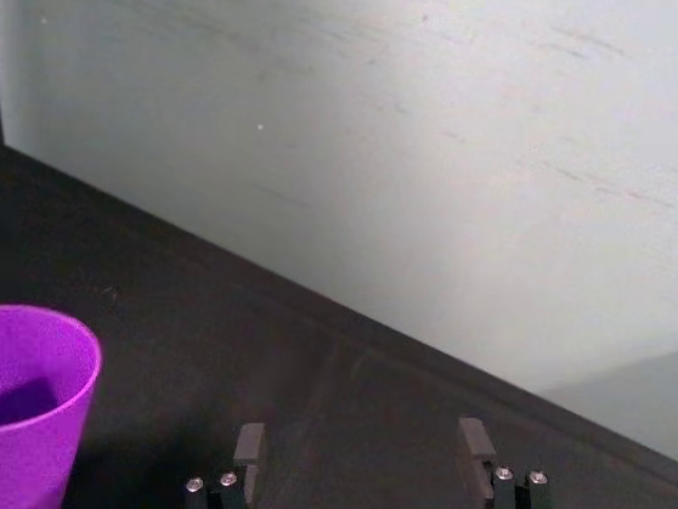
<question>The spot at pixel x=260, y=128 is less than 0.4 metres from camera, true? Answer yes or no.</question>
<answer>No.</answer>
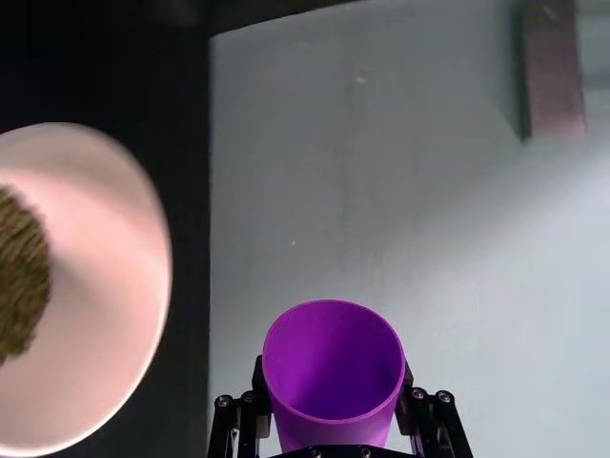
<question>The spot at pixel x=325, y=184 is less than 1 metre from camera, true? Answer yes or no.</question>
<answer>Yes.</answer>
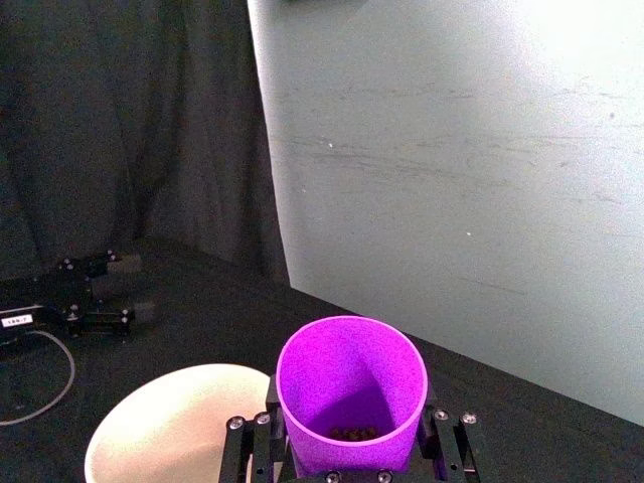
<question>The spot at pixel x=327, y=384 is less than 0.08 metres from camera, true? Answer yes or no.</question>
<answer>No.</answer>
